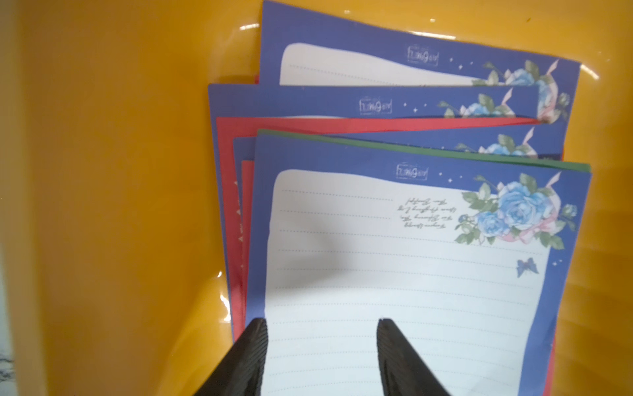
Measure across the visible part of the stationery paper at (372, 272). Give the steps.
Real size ≈ 18.8 cm
Edges: (249, 261), (562, 291)
Size in pixels = √((562 - 249)² + (291 - 261)²) = 314 px
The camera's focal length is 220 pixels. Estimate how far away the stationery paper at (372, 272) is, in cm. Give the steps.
Depth = focal length × real size / size in pixels = 220 × 18.8 / 314 = 13.2 cm
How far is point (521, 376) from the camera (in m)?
0.14
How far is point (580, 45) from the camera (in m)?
0.11
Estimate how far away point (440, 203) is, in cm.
11.9
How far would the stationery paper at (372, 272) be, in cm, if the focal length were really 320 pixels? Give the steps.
Depth = focal length × real size / size in pixels = 320 × 18.8 / 314 = 19.2 cm
